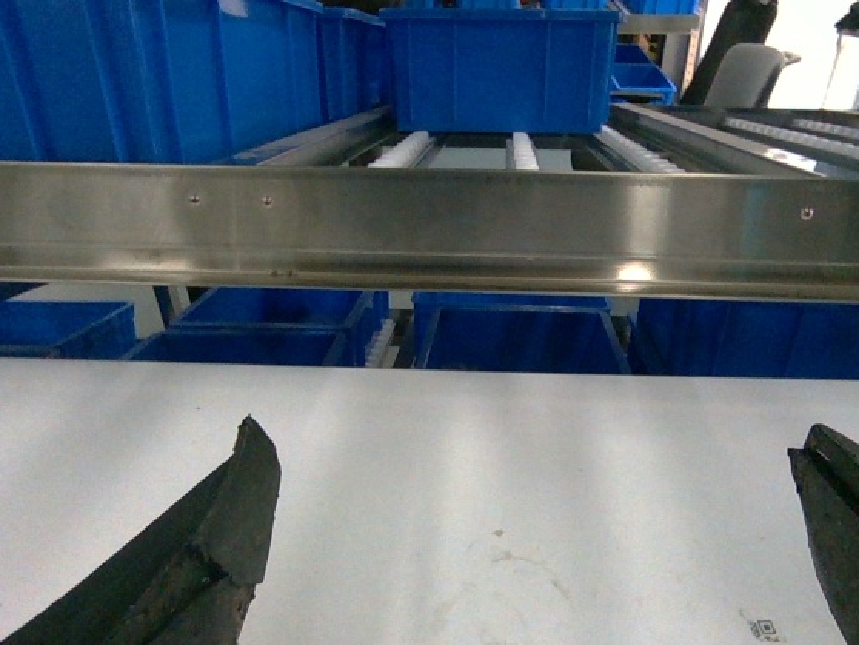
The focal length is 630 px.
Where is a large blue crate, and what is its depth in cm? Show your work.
Location: (538, 71)
Endpoints: (394, 71), (610, 71)
Apparent size = 610 - 394 = 216 px
Physical size ≈ 30.9 cm
Depth = focal length * physical size / apparent size = 630 * 30.9 / 216 = 90.1 cm
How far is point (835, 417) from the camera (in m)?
0.521
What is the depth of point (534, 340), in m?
1.197
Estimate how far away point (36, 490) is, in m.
0.440
